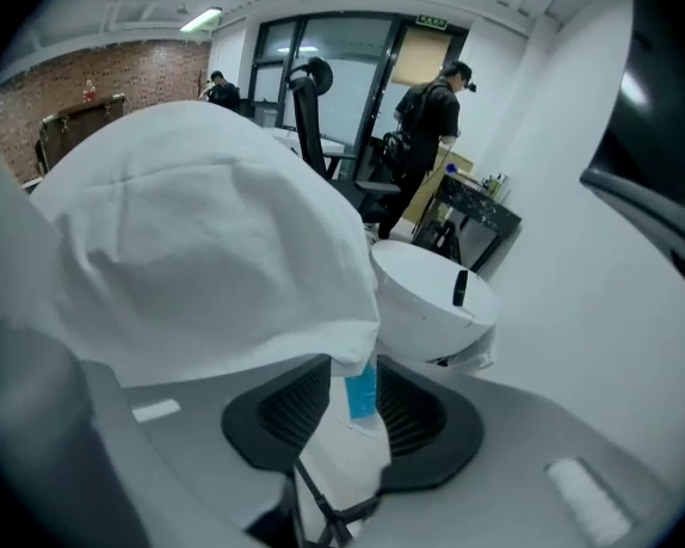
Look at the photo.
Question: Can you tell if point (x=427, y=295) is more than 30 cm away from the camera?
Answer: Yes.

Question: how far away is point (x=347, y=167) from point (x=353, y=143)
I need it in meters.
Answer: 0.387

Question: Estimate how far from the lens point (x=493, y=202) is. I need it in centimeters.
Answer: 71.3

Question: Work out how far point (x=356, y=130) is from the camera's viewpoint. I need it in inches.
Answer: 87.5

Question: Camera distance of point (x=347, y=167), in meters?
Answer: 2.614

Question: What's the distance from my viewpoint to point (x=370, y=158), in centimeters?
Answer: 247.6

